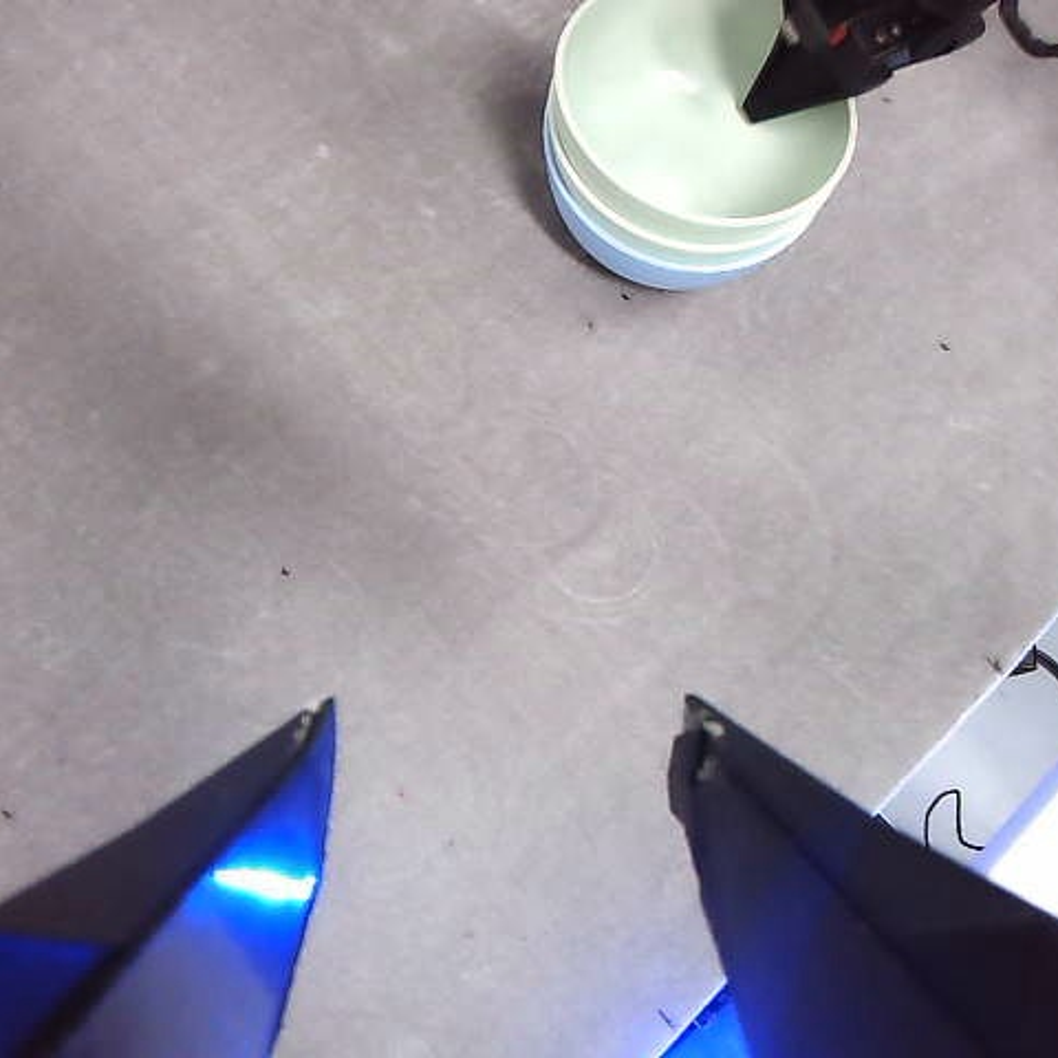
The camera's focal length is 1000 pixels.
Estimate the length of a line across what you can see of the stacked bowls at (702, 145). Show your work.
Real size ≈ 13.9 cm
Edge pixels: (543, 145), (856, 145)
Apparent size = 856 - 543 = 313 px
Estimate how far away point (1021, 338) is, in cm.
52.4
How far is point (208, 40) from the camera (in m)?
0.53
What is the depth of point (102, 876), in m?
0.08
